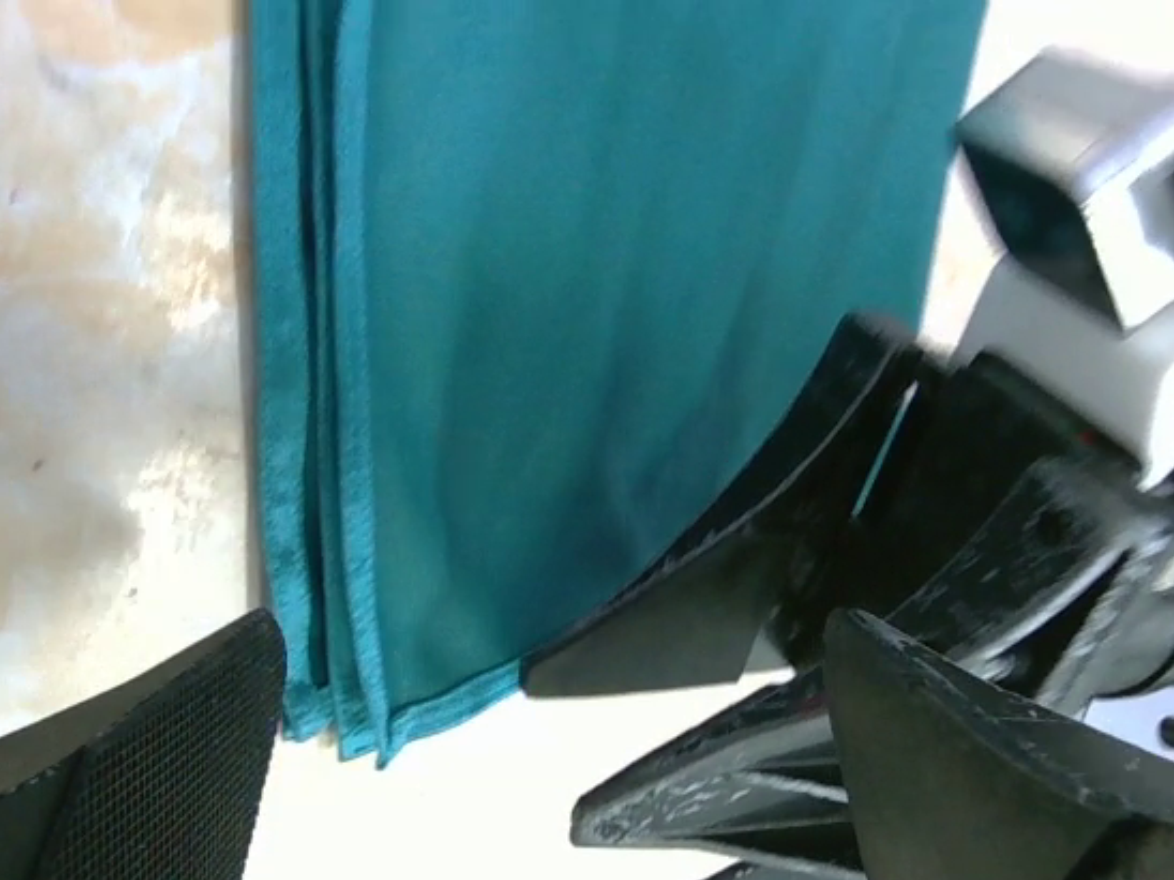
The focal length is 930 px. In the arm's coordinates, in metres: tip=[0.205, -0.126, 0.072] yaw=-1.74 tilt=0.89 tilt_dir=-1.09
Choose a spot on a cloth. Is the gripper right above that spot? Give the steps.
Cloth: at (594, 191)
Spot straight below the gripper: (353, 533)
Offset right in the image ≈ 0.069 m
Offset up in the image ≈ 0.064 m
Image right, in the arm's axes = (cos(yaw), sin(yaw)) = (cos(-1.74), sin(-1.74)) = (-0.168, -0.986)
Image up, in the arm's axes = (-sin(yaw), cos(yaw)) = (0.986, -0.168)
Move = offset right * image right + offset up * image up = 0.069 * (-0.168, -0.986) + 0.064 * (0.986, -0.168) = (0.052, -0.079) m
Target = tip + move = (0.205, -0.126) + (0.052, -0.079) = (0.257, -0.205) m
Length of the move = sqrt(0.052^2 + (-0.079)^2) = 0.095 m
Lined up (within 0.02 m)? 0.095 >= 0.02, so no
